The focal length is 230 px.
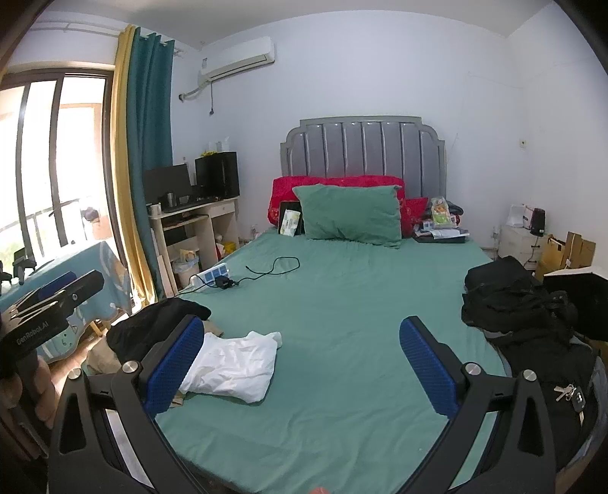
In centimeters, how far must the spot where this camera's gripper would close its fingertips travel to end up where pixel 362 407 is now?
40.0

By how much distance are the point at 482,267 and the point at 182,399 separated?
39.28 inches

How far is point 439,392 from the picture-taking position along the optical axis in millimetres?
68

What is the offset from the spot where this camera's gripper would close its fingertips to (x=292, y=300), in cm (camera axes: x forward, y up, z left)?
(68.3, -13.0, 4.1)

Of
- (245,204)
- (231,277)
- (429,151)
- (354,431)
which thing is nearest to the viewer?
(354,431)

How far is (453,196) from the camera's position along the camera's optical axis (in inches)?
65.51

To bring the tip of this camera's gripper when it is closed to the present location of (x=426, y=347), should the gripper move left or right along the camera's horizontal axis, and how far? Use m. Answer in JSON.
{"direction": "right", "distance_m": 0.052}

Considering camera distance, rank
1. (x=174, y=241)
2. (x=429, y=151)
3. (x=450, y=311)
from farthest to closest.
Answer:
(x=174, y=241)
(x=429, y=151)
(x=450, y=311)

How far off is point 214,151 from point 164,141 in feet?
1.62

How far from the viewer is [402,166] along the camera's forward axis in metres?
1.66

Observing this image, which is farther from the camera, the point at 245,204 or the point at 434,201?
the point at 245,204

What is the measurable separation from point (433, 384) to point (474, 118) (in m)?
2.24

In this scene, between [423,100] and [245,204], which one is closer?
[423,100]

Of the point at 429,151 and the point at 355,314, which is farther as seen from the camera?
the point at 429,151

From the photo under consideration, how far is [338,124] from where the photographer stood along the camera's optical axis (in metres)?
1.70

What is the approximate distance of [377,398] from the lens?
1.329 feet

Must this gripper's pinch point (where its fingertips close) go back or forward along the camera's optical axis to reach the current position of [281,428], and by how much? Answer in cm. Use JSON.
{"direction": "forward", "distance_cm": 23.2}

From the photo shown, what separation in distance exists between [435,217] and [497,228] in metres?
1.00

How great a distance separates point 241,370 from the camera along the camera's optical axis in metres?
0.46

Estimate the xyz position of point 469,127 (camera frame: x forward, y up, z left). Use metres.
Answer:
(1.400, 1.047, -1.395)

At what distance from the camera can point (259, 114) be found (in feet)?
6.09

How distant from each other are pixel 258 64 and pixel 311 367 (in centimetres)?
237.2

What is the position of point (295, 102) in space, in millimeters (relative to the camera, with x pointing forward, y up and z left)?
(1745, 1297, 73)

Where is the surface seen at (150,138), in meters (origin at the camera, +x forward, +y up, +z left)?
(1.507, 0.965, 1.299)

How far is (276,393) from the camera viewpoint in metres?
0.45

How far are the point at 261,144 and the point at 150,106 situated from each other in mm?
1098

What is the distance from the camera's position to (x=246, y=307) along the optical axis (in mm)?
783
